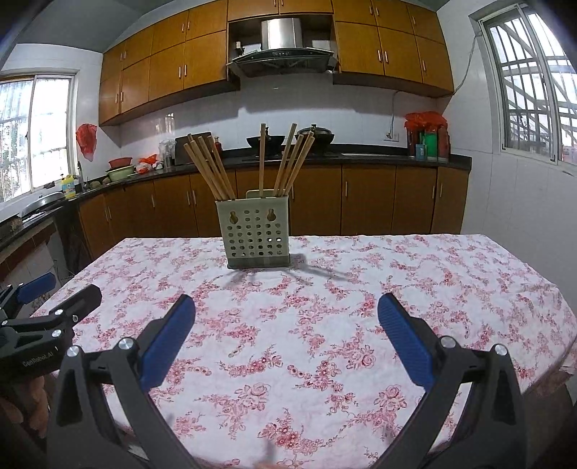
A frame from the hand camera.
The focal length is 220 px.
depth at pixel (231, 249)	42cm.
distance from camera to pixel (133, 151)	200cm.
sensor-to-pixel (286, 410) distance	17cm.
3D dist pixel (400, 232) to pixel (120, 212)	238cm.
pixel (268, 279) depth	40cm.
distance from camera to pixel (207, 105)	182cm.
